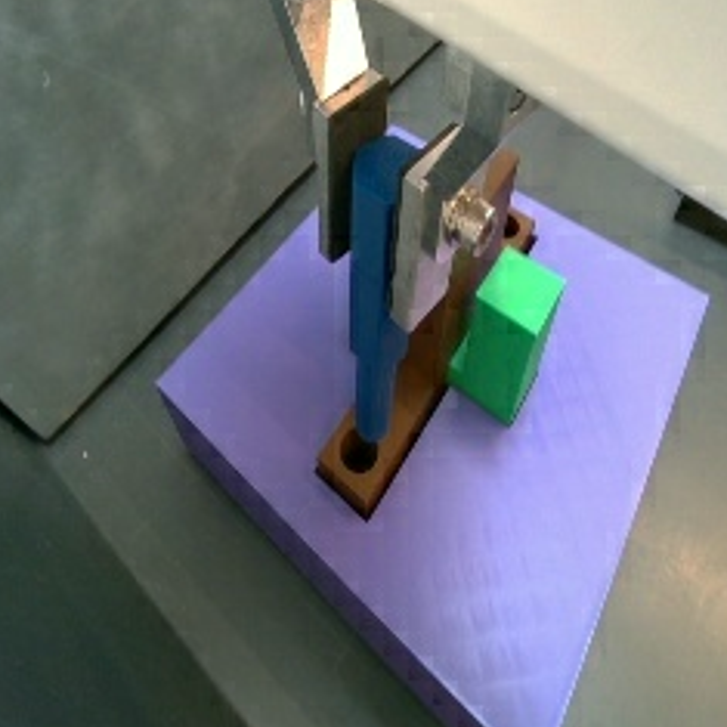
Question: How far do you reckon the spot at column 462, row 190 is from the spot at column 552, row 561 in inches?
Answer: About 6 inches.

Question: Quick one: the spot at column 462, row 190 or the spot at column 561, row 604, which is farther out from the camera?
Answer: The spot at column 561, row 604.

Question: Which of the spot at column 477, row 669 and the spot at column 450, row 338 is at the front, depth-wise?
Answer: The spot at column 477, row 669.

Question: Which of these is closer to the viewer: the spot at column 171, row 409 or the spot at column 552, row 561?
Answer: The spot at column 552, row 561.

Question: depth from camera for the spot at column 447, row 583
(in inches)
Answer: About 8 inches.

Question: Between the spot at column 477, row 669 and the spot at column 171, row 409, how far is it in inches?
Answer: About 7 inches.

